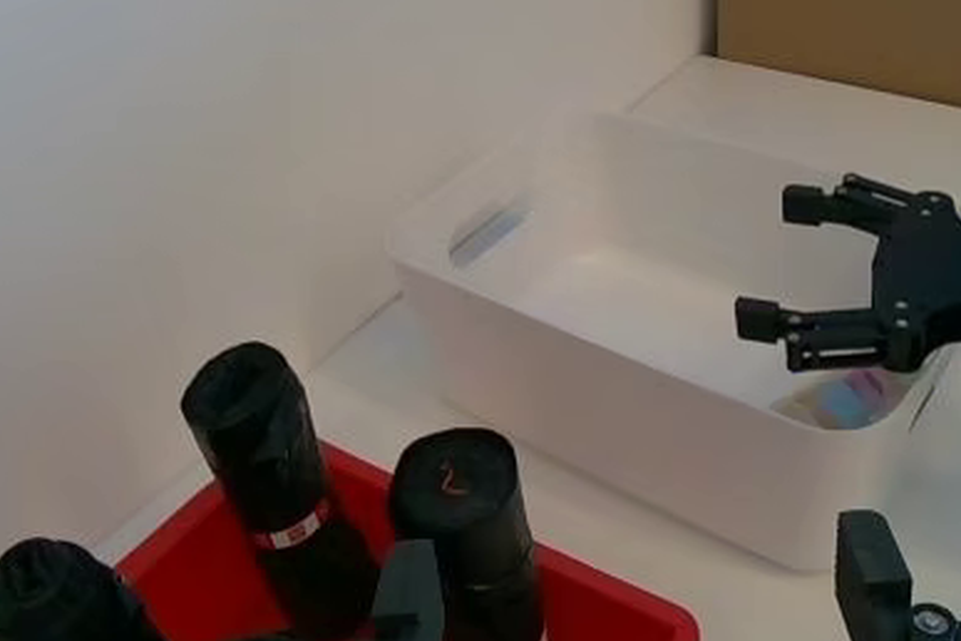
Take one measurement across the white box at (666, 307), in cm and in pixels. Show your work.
Actual span ≈ 21.5 cm
Opposite edges: (588, 474), (740, 150)
Span in the image = √((740 - 588)² + (474 - 150)²) = 358 px
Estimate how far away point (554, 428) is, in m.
0.534
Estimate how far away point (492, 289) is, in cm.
64.1
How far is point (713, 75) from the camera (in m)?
0.952
